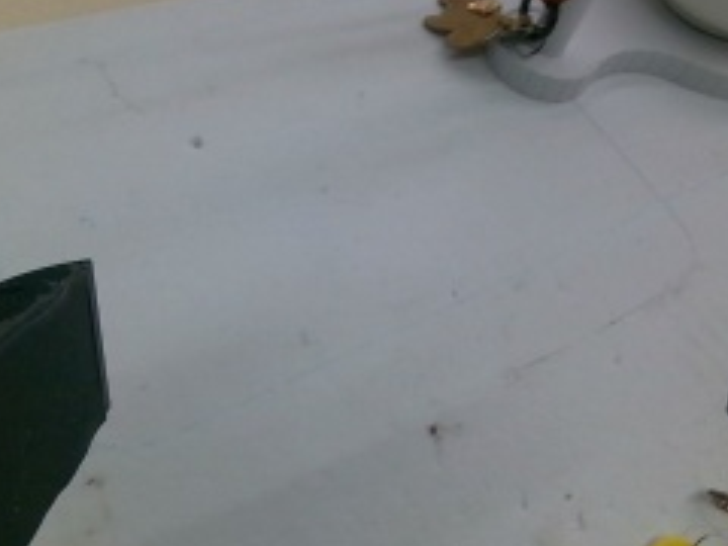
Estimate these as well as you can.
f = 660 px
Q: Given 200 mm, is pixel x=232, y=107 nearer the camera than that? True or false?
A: False.
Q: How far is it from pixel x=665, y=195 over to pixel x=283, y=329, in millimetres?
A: 202 mm.
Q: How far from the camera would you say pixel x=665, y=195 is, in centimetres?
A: 32 cm.
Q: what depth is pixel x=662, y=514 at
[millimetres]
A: 240 mm.
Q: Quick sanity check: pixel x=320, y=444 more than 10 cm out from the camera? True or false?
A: True.
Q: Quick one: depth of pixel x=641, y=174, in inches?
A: 13 in.
